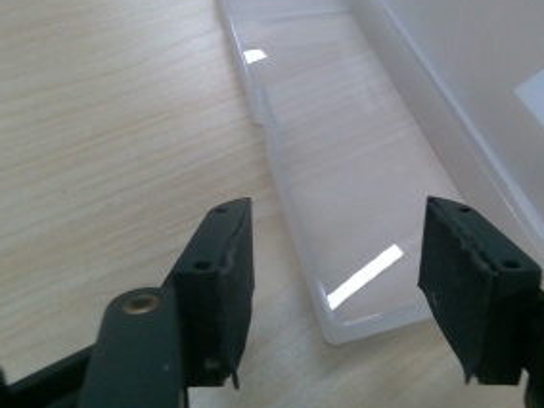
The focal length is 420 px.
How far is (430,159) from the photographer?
0.537 ft

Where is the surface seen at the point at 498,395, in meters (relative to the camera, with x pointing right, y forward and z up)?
(0.065, 0.115, -0.055)

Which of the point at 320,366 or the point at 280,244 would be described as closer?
the point at 320,366

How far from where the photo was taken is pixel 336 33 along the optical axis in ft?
0.69

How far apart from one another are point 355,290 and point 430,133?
81 mm

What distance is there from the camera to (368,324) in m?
0.13

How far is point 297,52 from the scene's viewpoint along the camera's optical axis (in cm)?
20.1

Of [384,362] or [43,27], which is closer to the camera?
[384,362]

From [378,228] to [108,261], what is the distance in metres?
0.09

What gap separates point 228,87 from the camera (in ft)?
0.61

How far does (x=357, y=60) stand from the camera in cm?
19.9

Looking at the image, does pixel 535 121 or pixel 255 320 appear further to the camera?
pixel 535 121

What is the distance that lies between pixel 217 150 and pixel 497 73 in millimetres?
139

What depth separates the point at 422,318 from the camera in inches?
5.01

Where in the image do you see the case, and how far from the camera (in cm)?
[353, 177], 15.9 cm

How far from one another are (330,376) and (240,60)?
143mm

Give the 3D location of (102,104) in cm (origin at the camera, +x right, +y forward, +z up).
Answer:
(-7.1, 17.9, 4.2)

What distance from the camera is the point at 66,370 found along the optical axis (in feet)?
0.21
